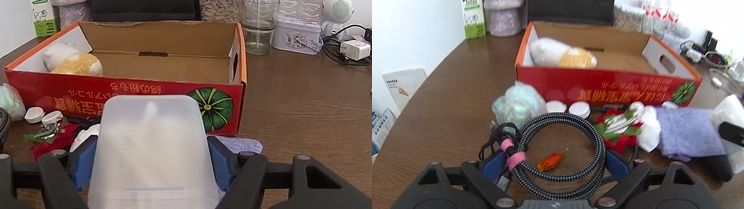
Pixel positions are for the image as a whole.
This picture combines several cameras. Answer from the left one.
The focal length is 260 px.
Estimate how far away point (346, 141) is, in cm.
25.0
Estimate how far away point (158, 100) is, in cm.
13.6
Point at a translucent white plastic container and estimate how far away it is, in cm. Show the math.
Position in the image: (153, 148)
Edges: (94, 158), (210, 155)
Apparent size = √((210 - 94)² + (158 - 155)²) = 116 px
Real size ≈ 5.0 cm
Depth = focal length · real size / apparent size = 260 · 5.0 / 116 = 11.2 cm
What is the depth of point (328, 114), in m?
0.303
